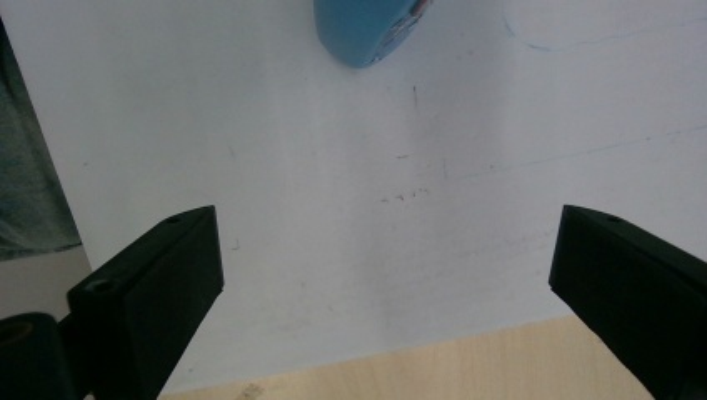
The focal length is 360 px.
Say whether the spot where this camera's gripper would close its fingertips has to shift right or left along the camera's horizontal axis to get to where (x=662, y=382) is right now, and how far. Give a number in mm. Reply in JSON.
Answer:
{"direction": "right", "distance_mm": 50}

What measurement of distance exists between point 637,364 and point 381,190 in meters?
0.184

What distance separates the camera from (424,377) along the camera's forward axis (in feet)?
0.924

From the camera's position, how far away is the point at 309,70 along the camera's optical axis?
0.230 meters

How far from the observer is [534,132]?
247 millimetres

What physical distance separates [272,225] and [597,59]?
0.245 meters

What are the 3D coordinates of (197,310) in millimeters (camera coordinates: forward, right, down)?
(83, -36, 26)

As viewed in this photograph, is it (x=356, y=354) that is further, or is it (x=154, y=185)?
(x=356, y=354)

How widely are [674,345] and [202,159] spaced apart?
23.8cm

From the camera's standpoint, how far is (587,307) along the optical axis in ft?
0.285

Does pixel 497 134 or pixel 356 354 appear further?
pixel 356 354

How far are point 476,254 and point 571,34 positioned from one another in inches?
6.29

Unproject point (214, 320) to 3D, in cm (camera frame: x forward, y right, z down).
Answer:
(25.9, -9.9, 8.7)

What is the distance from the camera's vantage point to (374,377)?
278 millimetres

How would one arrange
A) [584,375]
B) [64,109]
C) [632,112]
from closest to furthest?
[64,109] → [632,112] → [584,375]

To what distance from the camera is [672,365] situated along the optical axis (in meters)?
0.066

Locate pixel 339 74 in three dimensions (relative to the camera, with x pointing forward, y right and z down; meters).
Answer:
(0.232, -0.009, -0.080)

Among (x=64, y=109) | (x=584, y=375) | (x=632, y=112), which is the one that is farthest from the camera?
(x=584, y=375)

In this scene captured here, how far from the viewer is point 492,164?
0.250 m

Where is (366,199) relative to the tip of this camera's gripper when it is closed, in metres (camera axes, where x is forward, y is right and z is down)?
(0.136, 0.000, -0.007)

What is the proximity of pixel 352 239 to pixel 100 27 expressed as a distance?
0.205 meters

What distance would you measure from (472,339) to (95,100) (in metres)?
0.308

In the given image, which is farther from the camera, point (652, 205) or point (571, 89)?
point (652, 205)

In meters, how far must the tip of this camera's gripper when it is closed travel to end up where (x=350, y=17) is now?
0.083

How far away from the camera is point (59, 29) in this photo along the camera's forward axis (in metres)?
0.216

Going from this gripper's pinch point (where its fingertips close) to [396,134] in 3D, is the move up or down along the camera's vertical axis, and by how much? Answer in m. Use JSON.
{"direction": "up", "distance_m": 0.050}

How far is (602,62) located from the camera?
241 millimetres
